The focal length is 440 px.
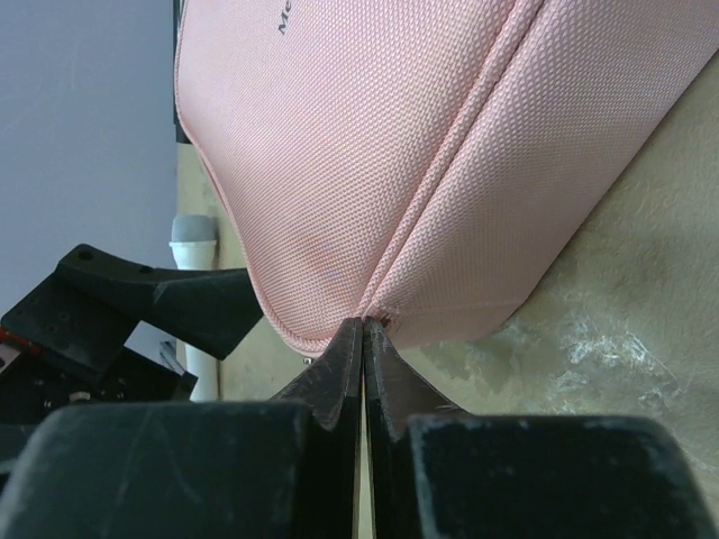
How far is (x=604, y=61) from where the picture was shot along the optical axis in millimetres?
113

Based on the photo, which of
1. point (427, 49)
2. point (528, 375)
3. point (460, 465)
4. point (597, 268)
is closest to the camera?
point (460, 465)

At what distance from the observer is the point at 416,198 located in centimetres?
12.5

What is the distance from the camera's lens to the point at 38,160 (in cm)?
56.7

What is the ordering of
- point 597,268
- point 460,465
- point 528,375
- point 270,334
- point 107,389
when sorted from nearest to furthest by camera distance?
1. point 460,465
2. point 597,268
3. point 528,375
4. point 107,389
5. point 270,334

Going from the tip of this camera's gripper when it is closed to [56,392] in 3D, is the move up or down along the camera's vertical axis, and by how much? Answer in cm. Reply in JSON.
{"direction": "down", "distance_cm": 3.7}

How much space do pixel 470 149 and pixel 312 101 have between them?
56mm

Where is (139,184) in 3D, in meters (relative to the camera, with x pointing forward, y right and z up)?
(0.640, -0.334, 0.134)

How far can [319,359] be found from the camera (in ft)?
0.343

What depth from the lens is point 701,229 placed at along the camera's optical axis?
144 mm

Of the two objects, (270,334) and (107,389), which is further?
(270,334)

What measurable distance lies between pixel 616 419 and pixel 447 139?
9.4cm

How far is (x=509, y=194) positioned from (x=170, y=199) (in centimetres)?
64.5

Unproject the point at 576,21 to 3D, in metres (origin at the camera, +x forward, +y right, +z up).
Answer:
(0.102, 0.049, 0.060)

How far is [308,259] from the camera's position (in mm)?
155

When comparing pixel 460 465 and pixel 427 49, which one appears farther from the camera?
pixel 427 49

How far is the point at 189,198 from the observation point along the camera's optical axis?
58.3 centimetres

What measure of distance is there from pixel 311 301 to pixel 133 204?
1.933 feet

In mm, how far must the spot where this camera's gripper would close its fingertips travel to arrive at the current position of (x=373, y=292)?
15

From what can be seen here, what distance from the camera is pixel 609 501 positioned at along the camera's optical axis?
30 mm

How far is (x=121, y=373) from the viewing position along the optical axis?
23.3 centimetres

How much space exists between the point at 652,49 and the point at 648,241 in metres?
0.066

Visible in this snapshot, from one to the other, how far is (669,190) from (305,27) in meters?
0.135

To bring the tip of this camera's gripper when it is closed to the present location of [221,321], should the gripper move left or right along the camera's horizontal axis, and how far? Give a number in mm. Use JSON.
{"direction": "left", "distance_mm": 77}

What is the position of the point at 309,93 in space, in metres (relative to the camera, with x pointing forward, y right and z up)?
(0.142, -0.019, 0.059)

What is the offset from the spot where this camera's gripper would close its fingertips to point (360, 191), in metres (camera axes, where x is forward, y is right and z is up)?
(-0.018, -0.001, 0.043)
